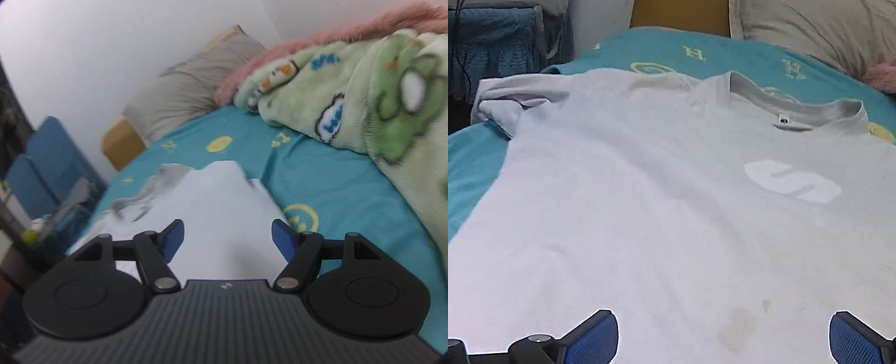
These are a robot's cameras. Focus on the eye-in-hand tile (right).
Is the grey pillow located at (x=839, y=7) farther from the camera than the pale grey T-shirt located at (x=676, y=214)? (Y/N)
Y.

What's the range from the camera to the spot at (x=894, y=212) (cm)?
~35.9 cm.

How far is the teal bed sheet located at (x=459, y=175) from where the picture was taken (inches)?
~13.2 in.

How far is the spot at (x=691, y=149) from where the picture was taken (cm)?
~38.1 cm.

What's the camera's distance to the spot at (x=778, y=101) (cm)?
~56.3 cm.

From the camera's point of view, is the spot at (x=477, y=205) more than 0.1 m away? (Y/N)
Y.

